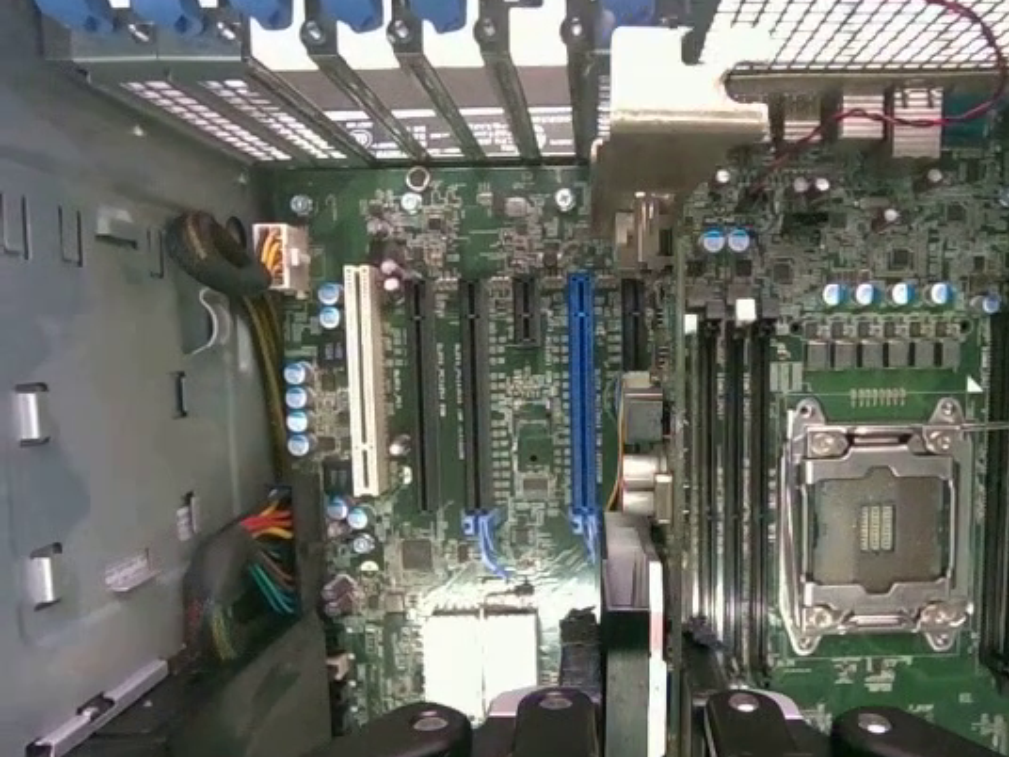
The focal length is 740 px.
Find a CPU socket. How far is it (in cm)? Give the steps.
Position in the image: (872, 494)
Endpoints: (873, 630), (876, 423)
Span in pixels = √((876 - 873)² + (630 - 423)²) = 207 px
True span ≈ 8.3 cm
Depth = focal length · true span / span in pixels = 740 · 8.3 / 207 = 29.7 cm
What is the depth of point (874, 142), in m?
0.259
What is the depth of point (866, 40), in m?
0.218
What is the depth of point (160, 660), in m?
0.214
